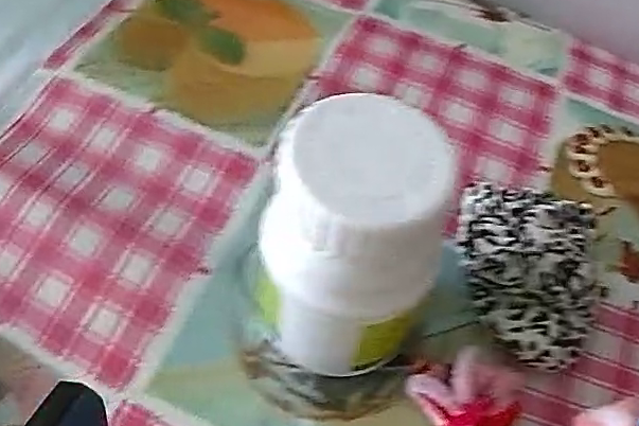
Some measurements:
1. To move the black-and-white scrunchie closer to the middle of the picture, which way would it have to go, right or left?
left
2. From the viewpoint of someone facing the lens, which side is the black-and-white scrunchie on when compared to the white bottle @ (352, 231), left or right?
left
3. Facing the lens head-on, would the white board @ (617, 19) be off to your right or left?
left
